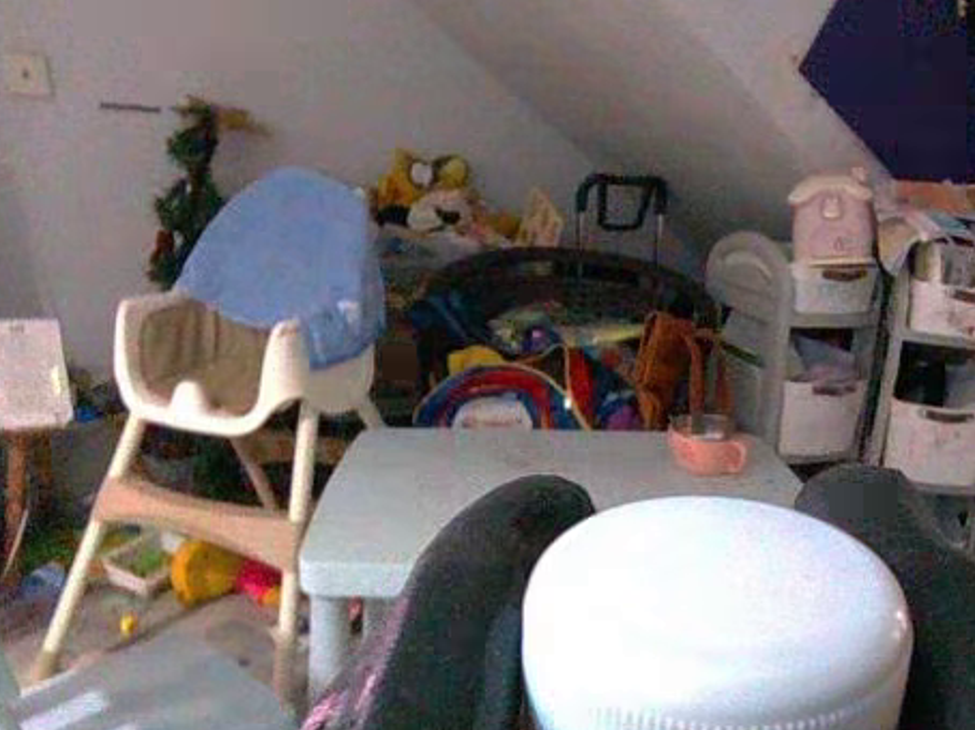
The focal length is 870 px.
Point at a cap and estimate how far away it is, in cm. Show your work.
Pixel: (714, 658)
Edges: (527, 698), (903, 698)
Size in the image = 903 − 527 = 376 px
True size ≈ 2.7 cm
Depth = focal length × true size / size in the image = 870 × 2.7 / 376 = 6.2 cm
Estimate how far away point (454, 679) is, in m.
0.06
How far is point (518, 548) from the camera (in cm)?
7.2
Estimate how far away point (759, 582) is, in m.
0.07
